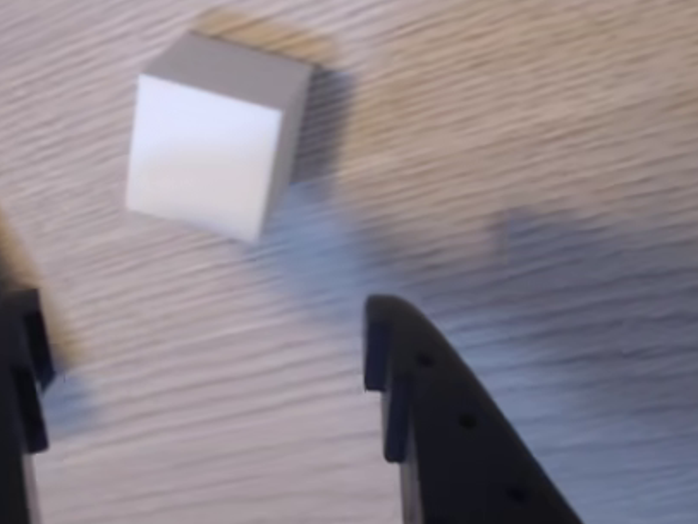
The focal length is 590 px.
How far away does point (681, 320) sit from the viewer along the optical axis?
0.466 feet

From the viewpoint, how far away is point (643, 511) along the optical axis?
15.7 centimetres

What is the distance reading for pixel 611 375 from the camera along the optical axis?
0.484ft

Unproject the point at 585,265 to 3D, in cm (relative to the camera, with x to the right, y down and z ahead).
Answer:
(5.2, 0.1, 14.1)

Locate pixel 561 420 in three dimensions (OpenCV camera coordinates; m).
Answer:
(0.051, 0.039, 0.152)

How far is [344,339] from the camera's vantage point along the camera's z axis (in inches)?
5.98

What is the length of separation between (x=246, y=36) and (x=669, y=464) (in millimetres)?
142

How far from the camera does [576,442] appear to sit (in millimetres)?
153

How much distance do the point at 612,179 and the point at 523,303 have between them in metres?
0.033

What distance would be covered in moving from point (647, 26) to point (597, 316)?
0.062m

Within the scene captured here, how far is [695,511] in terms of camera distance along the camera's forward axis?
0.155m

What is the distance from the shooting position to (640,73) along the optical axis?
12.8 centimetres

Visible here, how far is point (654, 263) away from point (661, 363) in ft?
0.079

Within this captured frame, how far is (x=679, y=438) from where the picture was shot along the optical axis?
150 millimetres
